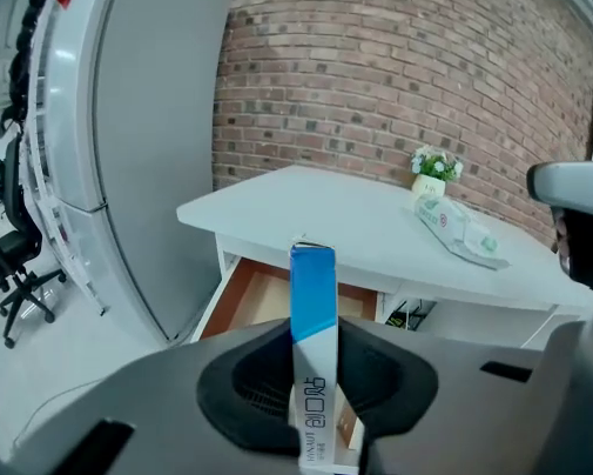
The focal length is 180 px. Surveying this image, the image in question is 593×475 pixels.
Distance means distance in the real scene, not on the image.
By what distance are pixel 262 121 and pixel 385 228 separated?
68.0cm

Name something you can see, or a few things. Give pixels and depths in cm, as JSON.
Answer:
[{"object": "slim blue-and-white box", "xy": [312, 287], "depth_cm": 8.5}]

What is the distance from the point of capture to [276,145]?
2.271ft

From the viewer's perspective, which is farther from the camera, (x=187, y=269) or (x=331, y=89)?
(x=187, y=269)

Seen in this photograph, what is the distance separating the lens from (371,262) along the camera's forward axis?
174 mm

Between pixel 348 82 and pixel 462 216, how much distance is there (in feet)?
2.09

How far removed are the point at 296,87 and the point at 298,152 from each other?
0.26 metres

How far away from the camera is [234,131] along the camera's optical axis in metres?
0.69

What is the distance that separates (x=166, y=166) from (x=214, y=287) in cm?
72.1

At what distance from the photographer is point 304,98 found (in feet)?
1.90

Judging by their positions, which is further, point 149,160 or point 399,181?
point 399,181

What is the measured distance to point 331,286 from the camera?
0.277ft

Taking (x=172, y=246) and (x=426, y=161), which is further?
(x=172, y=246)

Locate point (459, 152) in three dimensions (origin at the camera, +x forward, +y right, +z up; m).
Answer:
(0.514, 0.664, 0.350)

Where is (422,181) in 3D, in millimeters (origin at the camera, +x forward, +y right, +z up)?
(544, 459, 205)

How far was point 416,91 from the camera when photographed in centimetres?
46.2

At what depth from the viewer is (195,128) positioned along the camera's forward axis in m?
0.56

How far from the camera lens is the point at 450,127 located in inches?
19.06
